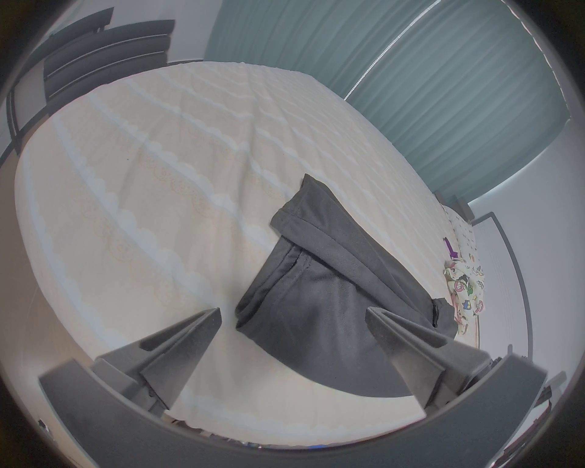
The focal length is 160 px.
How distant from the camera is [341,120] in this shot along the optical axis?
48.9cm

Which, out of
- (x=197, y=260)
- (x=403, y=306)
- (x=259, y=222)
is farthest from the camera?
(x=403, y=306)

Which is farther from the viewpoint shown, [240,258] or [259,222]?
[259,222]

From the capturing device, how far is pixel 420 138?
1030 millimetres

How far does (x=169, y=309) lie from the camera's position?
3.52 inches

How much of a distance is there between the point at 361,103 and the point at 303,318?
1620 millimetres

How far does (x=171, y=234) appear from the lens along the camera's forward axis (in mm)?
112

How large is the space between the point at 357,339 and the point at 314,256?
107 mm

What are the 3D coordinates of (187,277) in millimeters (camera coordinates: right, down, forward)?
(-80, 33, 105)

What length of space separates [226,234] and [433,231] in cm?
75.9

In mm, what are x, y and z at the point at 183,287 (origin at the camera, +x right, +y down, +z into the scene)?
(-80, 40, 101)

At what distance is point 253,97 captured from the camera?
0.861 ft

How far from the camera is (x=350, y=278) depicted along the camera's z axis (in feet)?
0.564

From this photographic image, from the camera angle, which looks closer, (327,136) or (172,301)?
(172,301)

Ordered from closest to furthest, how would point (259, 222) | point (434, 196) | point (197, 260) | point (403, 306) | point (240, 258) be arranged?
point (197, 260)
point (240, 258)
point (259, 222)
point (403, 306)
point (434, 196)

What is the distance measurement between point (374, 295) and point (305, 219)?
13.1 centimetres

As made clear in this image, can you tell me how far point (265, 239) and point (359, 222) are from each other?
0.165m

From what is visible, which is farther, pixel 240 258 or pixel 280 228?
pixel 280 228

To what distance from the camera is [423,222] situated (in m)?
0.483

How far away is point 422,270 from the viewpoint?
1.035 feet

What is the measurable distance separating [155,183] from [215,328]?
140 millimetres

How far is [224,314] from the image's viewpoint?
0.107 m

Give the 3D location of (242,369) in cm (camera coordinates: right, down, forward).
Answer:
(-3.7, 10.2, 9.4)
